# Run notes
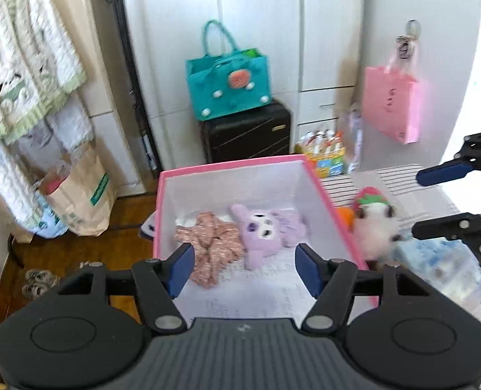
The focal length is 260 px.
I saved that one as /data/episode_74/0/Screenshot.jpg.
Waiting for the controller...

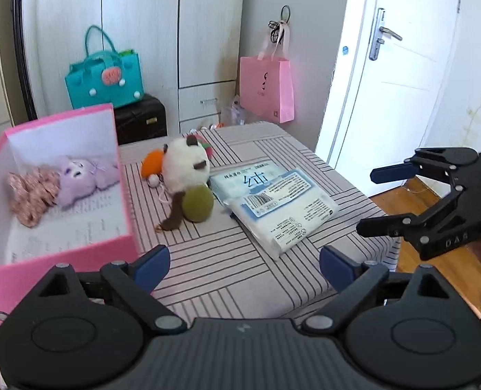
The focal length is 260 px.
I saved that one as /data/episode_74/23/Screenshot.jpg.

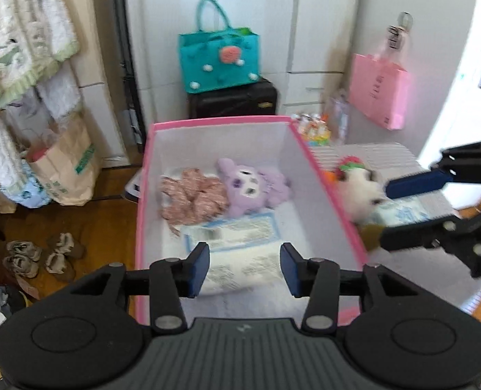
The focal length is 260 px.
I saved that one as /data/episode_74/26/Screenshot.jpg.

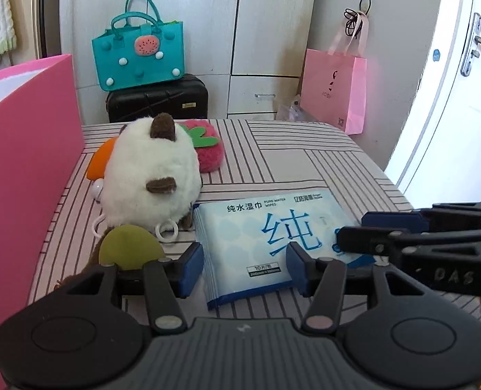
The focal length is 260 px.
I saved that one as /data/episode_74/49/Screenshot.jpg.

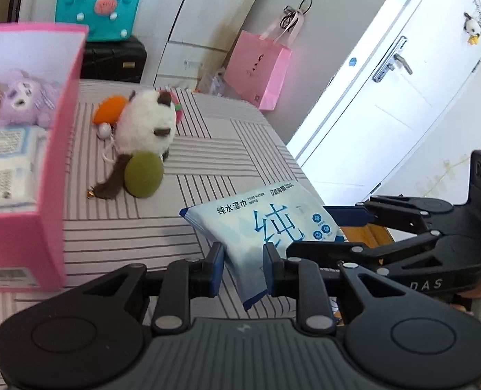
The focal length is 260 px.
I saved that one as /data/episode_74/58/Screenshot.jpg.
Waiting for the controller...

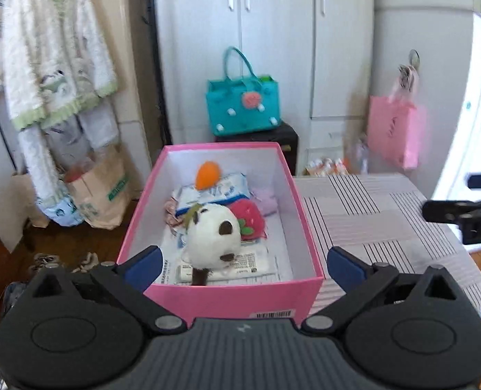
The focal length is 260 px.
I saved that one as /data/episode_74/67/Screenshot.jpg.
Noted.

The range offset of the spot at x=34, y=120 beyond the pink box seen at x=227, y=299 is 38 cm.
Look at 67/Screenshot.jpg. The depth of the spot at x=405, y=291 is 8 cm.
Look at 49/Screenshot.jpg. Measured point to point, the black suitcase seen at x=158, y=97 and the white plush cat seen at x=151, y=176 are 72 cm apart.
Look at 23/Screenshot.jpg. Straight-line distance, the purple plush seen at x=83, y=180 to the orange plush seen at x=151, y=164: 11 cm.
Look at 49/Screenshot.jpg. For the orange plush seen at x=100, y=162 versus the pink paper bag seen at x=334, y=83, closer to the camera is the orange plush.
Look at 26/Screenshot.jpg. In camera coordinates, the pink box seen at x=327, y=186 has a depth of 28 cm.
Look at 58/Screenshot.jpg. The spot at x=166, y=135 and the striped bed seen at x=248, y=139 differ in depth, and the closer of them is the spot at x=166, y=135.
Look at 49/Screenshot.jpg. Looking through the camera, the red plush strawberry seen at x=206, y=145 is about 23 cm away.
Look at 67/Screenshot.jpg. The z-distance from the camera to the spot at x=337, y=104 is 123 cm.
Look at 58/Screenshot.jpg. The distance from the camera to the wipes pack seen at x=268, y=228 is 19 cm.
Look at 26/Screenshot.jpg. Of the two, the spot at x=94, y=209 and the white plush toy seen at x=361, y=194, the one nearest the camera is the white plush toy seen at x=361, y=194.
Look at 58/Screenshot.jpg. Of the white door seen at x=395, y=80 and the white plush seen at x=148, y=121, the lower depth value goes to the white plush.
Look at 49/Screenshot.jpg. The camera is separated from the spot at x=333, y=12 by 80 cm.
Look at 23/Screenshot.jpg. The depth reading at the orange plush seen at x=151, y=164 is 38 cm.
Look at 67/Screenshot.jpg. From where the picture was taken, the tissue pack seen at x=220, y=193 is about 43 cm away.
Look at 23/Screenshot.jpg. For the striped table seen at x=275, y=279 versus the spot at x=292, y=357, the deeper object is the striped table seen at x=275, y=279.
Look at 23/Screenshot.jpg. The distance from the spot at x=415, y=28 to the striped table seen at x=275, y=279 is 122 cm.
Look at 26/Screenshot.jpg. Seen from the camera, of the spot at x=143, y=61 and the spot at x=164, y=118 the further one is the spot at x=164, y=118.
